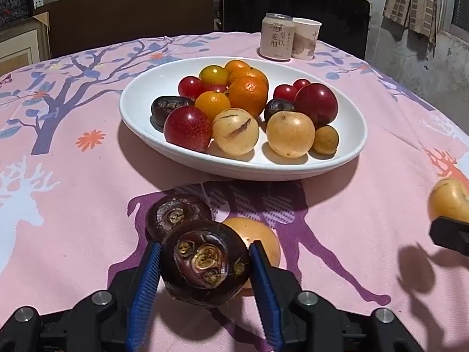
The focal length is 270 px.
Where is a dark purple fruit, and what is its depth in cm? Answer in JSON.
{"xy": [203, 260], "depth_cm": 10.5}
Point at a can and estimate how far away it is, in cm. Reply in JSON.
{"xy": [277, 26], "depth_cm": 41.5}
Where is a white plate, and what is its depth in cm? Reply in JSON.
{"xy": [294, 168], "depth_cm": 16.6}
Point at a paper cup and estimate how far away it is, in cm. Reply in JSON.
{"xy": [306, 34], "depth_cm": 44.1}
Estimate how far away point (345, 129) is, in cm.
24.6
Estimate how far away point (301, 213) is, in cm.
18.8
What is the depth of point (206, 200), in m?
0.196
